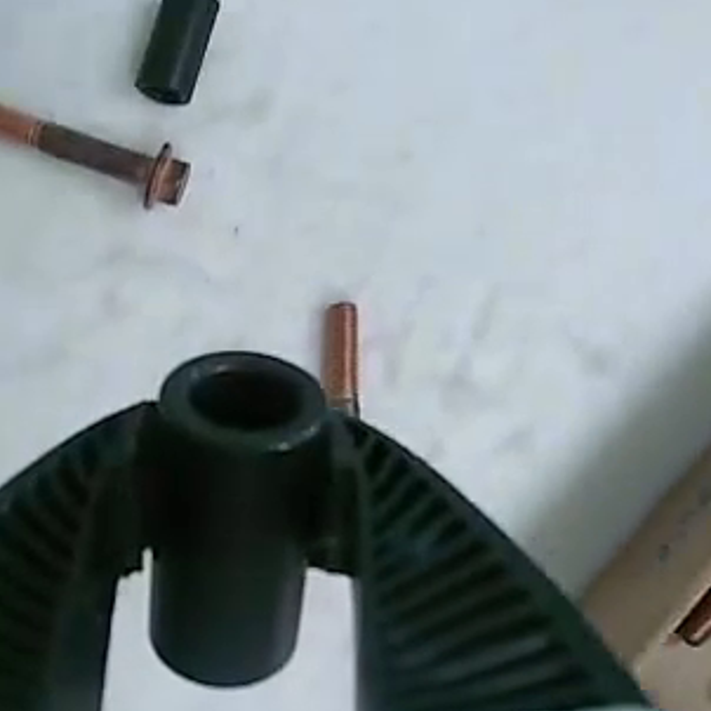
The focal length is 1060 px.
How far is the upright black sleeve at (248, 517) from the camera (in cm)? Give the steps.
True span ≈ 4.1 cm
Edge pixels: (248, 354), (248, 683)
Apparent span = 683 − 354 = 329 px
Distance from the camera = focal length × true span ÷ apparent span = 1060 × 4.1 ÷ 329 = 13.2 cm
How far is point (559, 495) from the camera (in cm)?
32.4
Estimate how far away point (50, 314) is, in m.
0.32
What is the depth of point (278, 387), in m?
0.13
